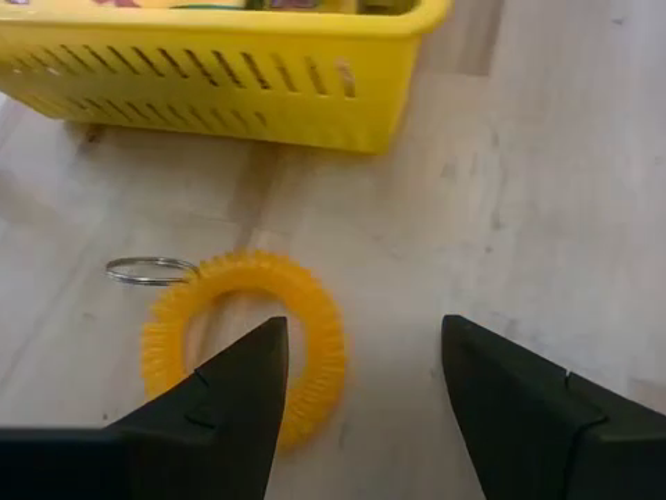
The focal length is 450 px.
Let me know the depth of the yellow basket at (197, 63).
97 mm
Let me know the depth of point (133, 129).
148 mm
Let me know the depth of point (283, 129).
121 mm
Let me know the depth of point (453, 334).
99 mm
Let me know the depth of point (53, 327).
127 mm
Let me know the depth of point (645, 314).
101 mm
